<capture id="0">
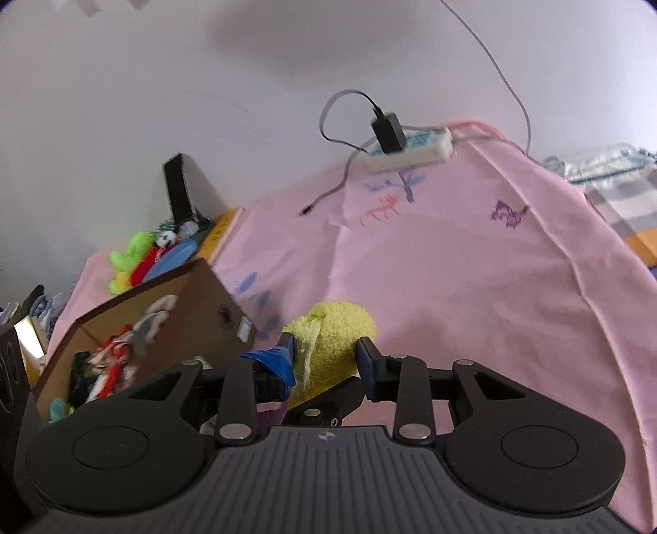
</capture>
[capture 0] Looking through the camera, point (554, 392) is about 150 mm away.
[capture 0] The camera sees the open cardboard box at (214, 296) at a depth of 289 mm.
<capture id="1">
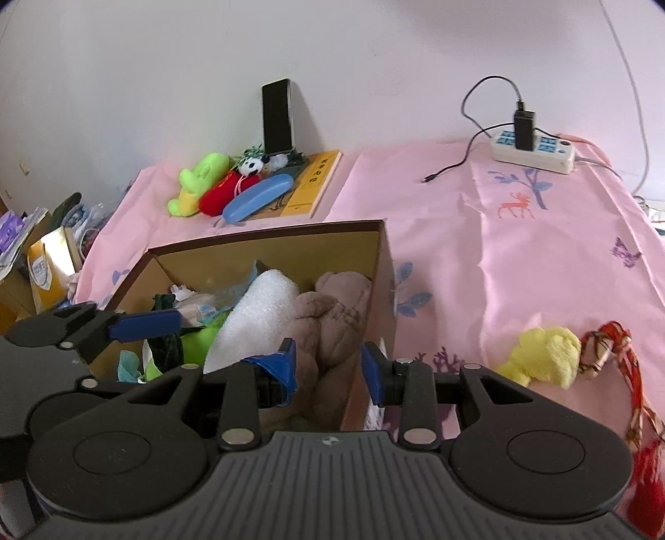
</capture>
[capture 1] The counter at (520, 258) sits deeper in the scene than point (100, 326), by 183 mm.
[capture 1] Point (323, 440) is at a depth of 56 mm.
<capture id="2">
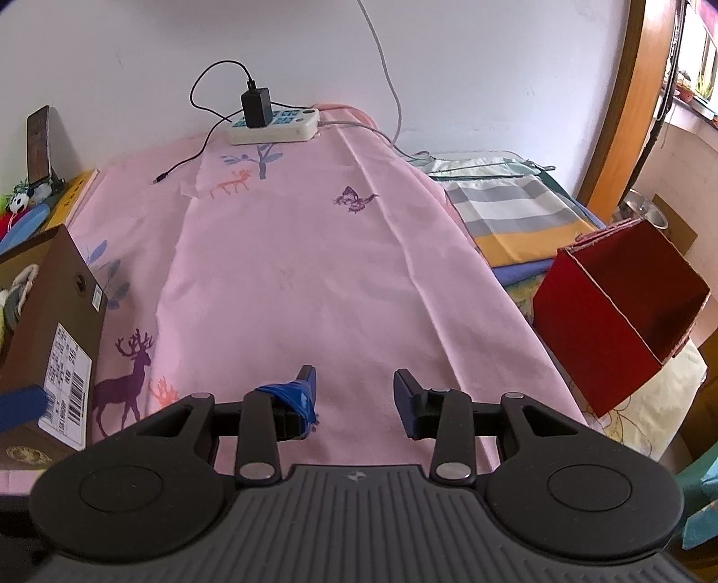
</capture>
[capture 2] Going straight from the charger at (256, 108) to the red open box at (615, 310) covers 587 mm.
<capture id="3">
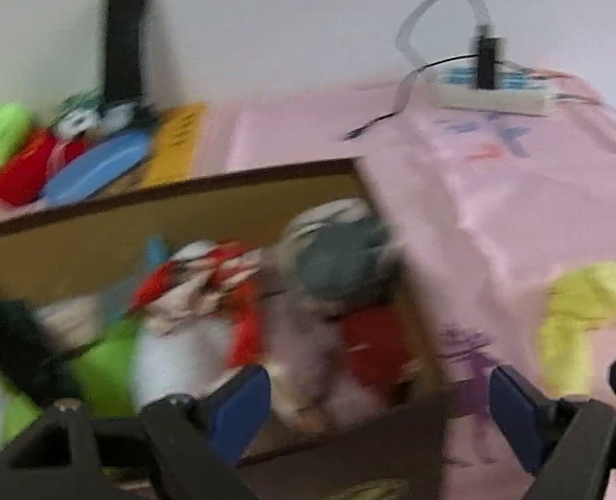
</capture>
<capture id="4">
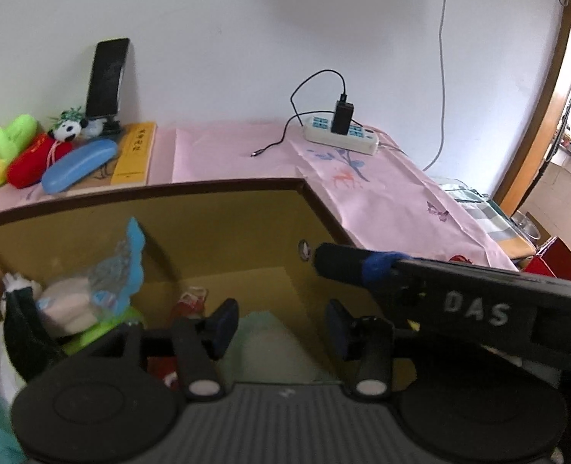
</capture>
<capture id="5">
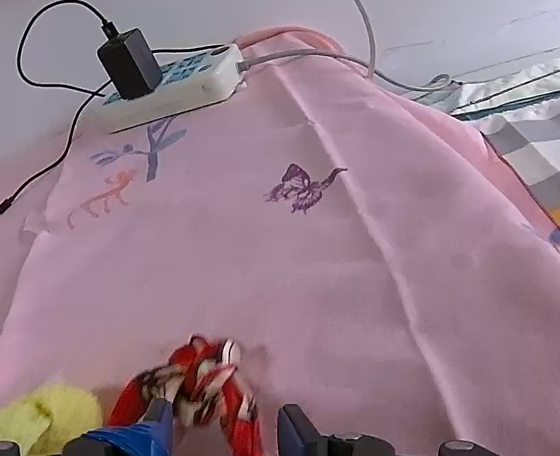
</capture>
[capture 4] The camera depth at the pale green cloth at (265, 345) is 210 mm.
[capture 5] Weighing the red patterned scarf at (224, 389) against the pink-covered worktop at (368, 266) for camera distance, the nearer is the red patterned scarf.
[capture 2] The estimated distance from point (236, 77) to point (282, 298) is 506 mm.
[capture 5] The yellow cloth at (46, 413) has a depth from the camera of 188 mm.
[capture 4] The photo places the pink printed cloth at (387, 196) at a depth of 473 mm.
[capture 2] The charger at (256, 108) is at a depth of 481 mm.
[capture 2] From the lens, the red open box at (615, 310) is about 282 mm away.
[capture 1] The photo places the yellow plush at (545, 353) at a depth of 200 mm.
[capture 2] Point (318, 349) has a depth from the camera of 267 mm.
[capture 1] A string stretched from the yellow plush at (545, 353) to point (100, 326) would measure 313 mm.
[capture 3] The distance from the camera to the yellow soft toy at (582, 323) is 306 mm.
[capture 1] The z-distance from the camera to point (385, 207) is 473 mm.
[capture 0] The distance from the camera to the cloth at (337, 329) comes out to 141 mm.
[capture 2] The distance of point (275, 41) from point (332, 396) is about 627 mm.
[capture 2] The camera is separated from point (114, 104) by 448 mm.
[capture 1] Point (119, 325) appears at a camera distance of 157 mm.
